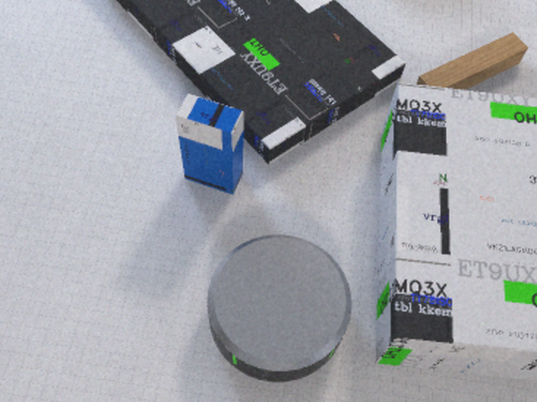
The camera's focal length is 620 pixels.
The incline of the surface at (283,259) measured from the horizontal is 0 deg.
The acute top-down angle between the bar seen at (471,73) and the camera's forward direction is 55 deg.
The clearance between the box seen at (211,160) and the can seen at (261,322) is 50 mm.
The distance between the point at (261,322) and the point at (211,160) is 113 mm.
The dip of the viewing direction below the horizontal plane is 60 deg.
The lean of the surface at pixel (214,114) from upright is 90 deg.
